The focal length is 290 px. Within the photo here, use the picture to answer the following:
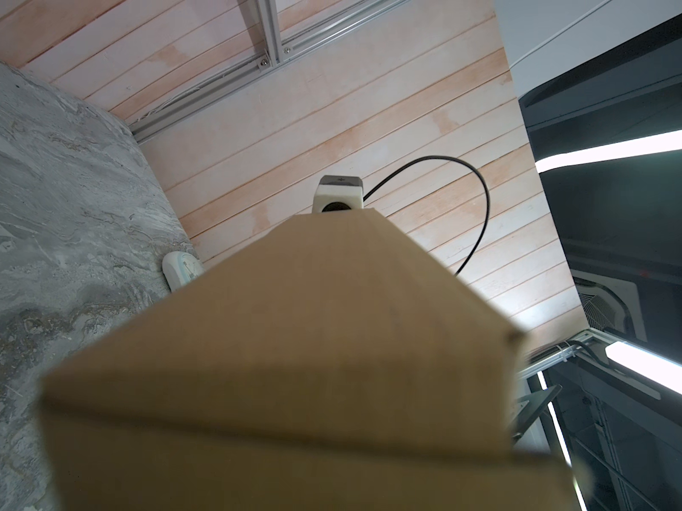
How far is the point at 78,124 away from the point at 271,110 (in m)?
0.397

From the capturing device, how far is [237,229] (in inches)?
29.81

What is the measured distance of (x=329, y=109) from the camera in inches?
29.57

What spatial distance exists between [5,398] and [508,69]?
110.4cm

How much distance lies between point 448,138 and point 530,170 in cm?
26.3

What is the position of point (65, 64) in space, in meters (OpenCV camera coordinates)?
(-0.430, -0.278, 0.430)

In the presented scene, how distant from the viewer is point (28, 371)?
238mm

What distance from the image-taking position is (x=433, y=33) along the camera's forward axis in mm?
771

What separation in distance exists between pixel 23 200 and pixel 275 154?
0.511 meters

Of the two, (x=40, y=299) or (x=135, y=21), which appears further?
(x=135, y=21)

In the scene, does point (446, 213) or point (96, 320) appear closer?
point (96, 320)

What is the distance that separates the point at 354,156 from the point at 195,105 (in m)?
0.406

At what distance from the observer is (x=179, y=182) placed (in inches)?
28.22

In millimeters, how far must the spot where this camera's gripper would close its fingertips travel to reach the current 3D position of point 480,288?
903

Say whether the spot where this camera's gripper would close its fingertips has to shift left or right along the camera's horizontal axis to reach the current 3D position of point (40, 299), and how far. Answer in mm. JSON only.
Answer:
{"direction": "left", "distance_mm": 305}

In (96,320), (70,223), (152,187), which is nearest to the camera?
(96,320)

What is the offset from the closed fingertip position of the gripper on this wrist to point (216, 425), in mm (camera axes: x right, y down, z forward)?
(-6, -37, -64)

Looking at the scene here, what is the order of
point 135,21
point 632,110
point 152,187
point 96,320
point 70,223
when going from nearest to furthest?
point 96,320
point 70,223
point 135,21
point 152,187
point 632,110

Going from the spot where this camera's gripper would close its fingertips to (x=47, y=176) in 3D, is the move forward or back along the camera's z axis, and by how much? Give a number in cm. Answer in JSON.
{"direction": "forward", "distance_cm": 25.9}

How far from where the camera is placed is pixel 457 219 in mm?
851

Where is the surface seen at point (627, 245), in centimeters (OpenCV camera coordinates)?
(201.1, -6.0, 214.8)

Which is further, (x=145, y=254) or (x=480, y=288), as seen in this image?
(x=480, y=288)

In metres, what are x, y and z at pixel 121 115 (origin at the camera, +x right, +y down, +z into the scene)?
(-0.481, -0.286, 0.607)

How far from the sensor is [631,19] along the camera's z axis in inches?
56.45

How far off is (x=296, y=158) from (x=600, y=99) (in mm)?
2128

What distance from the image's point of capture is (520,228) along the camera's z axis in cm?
88.0

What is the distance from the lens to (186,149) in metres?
0.709
